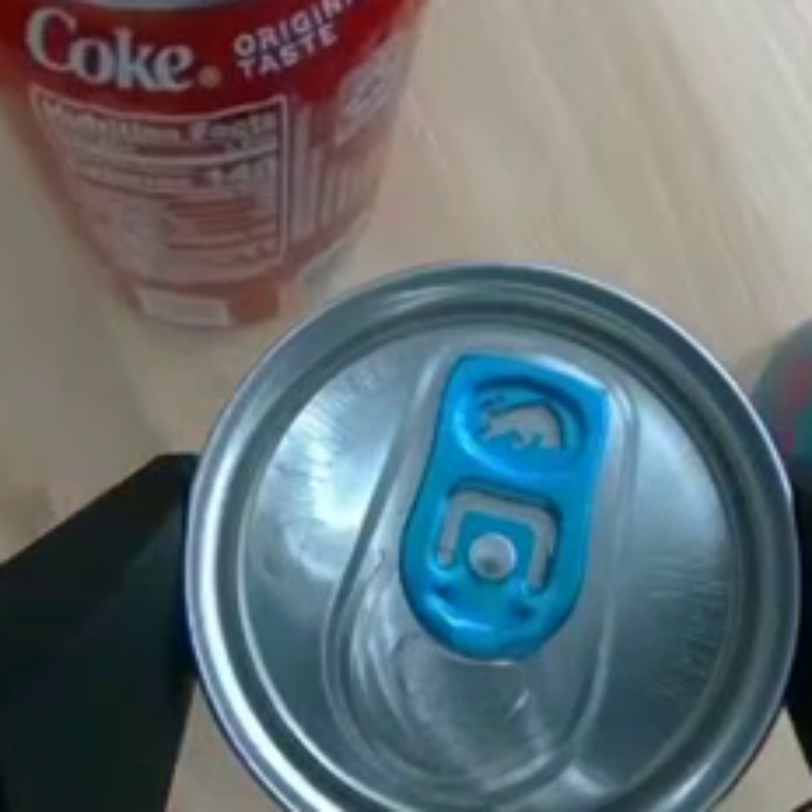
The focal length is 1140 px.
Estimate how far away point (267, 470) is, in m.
0.097
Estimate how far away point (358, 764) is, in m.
0.090
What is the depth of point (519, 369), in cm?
9.7
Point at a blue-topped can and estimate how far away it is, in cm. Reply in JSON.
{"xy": [491, 551], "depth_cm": 9.3}
